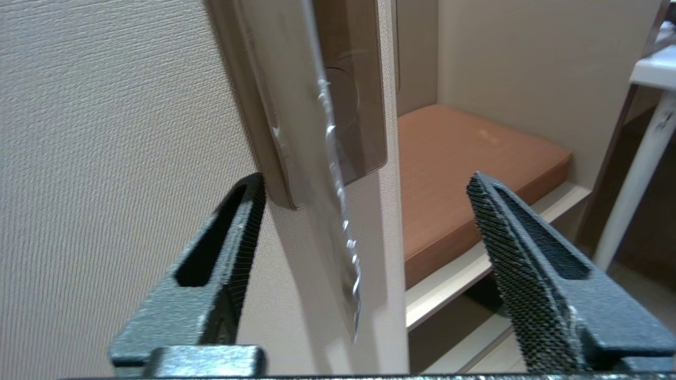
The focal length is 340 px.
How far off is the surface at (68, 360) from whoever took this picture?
Approximately 17.3 cm.
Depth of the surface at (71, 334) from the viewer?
I'd estimate 16.8 cm.
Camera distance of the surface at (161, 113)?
Depth: 14.9 cm.
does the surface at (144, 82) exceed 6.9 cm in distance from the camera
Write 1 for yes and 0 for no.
1
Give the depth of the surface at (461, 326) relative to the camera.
Close to 91.5 cm.
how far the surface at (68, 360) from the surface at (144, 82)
It's about 14.7 cm.
